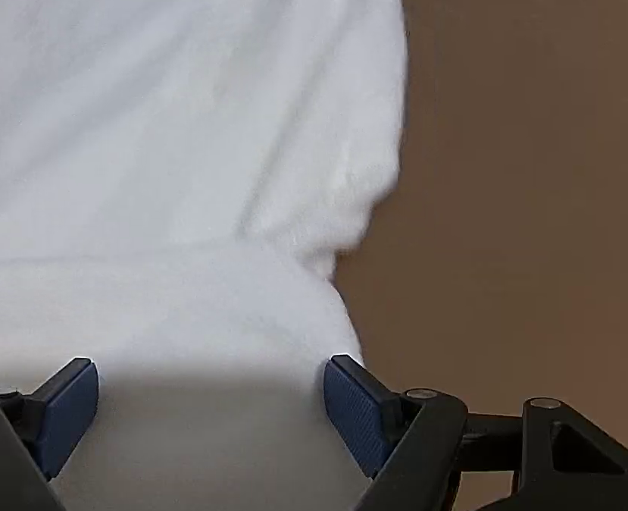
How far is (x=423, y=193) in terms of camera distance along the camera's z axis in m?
0.20

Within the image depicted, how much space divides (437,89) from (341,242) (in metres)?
0.09

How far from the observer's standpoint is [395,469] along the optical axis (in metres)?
0.07

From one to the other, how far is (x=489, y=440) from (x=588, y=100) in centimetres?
18.3

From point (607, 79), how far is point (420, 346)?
6.16 inches

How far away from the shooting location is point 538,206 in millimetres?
193

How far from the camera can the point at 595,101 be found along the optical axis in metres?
0.21

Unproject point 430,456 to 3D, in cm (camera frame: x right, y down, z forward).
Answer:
(1.8, 3.0, 7.9)

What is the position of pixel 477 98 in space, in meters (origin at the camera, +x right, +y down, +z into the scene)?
(0.073, -0.066, 0.229)

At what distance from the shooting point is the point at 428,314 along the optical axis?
0.18 meters

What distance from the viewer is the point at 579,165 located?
199 millimetres

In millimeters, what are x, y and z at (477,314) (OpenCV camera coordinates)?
(53, 19, 174)

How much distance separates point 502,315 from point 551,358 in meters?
0.02

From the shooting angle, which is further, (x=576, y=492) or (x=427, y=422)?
(x=427, y=422)

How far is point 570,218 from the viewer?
18.8 centimetres

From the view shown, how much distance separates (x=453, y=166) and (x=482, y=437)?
0.14m

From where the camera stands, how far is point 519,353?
0.541ft

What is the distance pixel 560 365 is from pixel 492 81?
0.432ft

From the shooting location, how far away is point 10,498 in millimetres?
57
